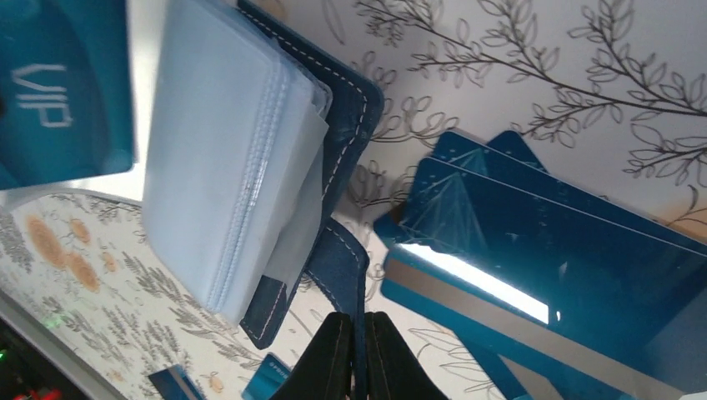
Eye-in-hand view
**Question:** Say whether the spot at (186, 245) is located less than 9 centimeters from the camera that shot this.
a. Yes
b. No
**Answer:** b

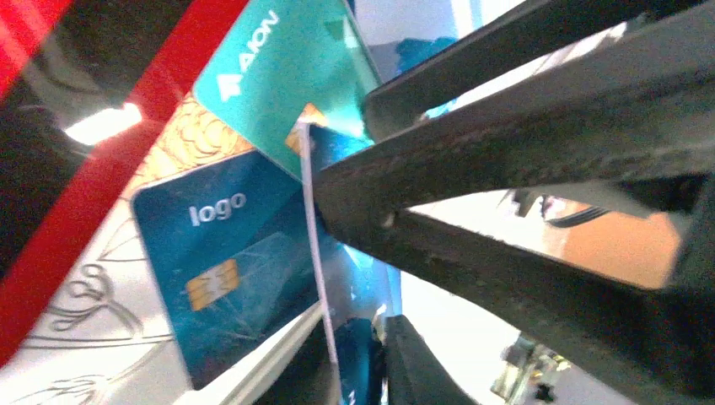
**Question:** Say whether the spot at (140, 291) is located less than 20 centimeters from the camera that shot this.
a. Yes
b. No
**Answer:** a

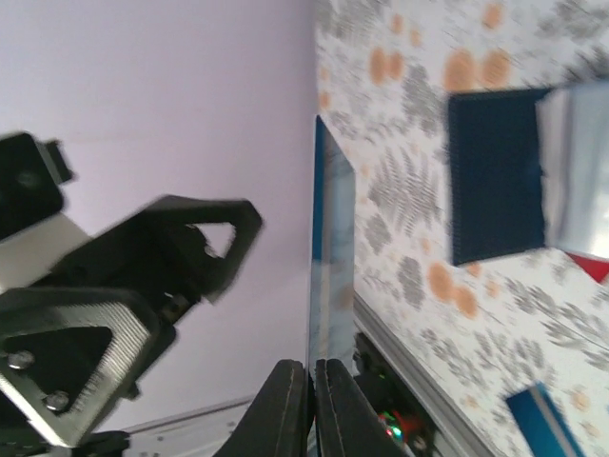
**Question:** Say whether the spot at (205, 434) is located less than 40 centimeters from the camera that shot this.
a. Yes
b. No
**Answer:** b

